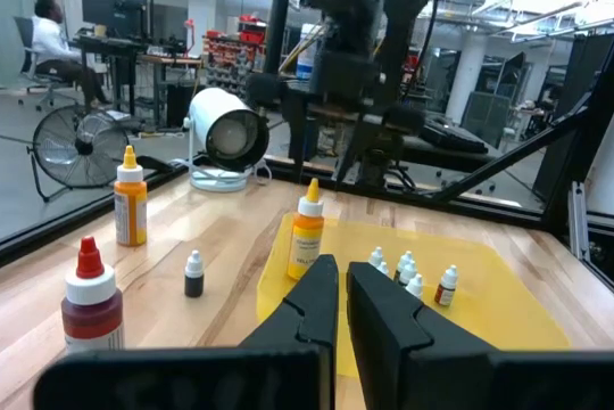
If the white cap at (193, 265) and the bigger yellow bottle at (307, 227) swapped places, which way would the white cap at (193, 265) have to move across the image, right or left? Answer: right
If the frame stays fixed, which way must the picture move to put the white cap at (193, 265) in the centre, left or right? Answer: right
